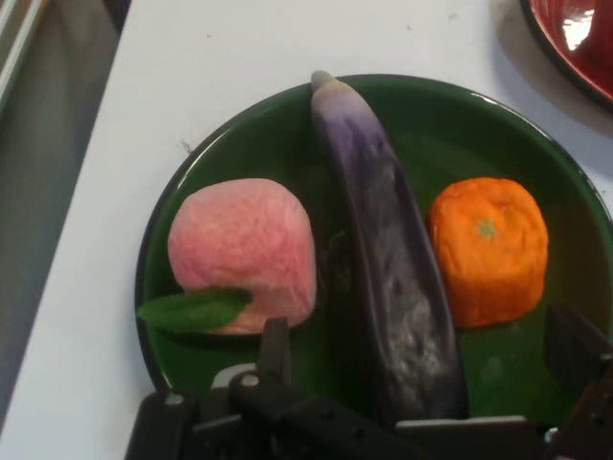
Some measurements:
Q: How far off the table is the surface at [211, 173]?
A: around 2.4 cm
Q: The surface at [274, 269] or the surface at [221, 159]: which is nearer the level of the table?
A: the surface at [221, 159]
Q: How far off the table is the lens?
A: around 27.3 cm
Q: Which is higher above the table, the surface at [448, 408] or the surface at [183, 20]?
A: the surface at [448, 408]
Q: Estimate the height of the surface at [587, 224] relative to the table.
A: around 2.7 cm
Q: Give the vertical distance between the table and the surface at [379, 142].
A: around 4.9 cm
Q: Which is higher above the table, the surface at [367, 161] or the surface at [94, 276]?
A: the surface at [367, 161]
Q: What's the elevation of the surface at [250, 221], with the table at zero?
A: around 6.7 cm
